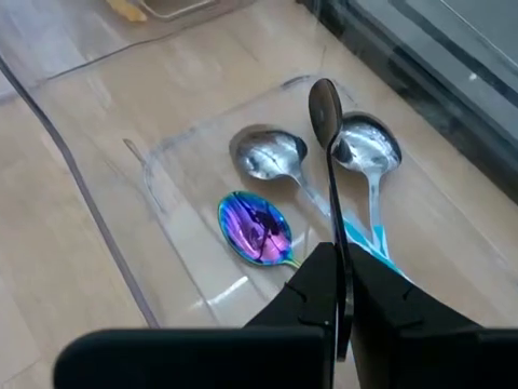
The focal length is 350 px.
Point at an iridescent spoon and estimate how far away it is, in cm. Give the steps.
Pixel: (256, 231)
Endpoints: (239, 254), (280, 213)
Span in pixels = √((280 - 239)² + (254 - 213)²) = 58 px
Actual span ≈ 3.0 cm
Depth = focal length · actual span / span in pixels = 350 · 3.0 / 58 = 18.1 cm
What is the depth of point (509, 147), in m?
0.22
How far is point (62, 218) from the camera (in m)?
0.19
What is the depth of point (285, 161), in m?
0.20
